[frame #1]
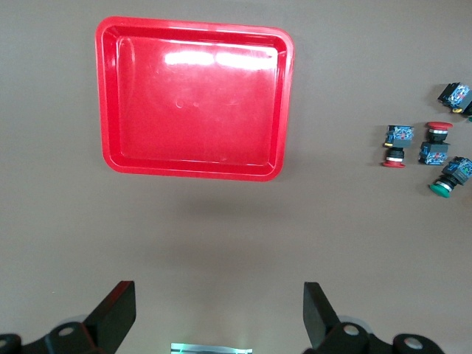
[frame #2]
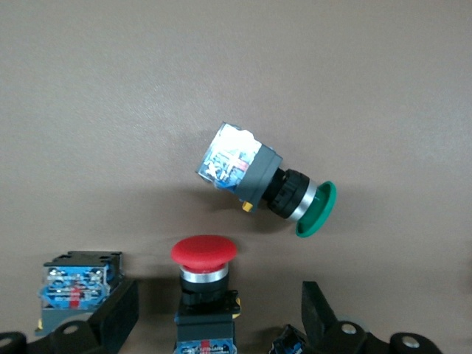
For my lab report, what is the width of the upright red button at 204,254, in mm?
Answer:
~39 mm
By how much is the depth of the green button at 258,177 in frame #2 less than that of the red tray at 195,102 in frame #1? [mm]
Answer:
361 mm
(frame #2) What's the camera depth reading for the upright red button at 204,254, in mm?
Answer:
~166 mm
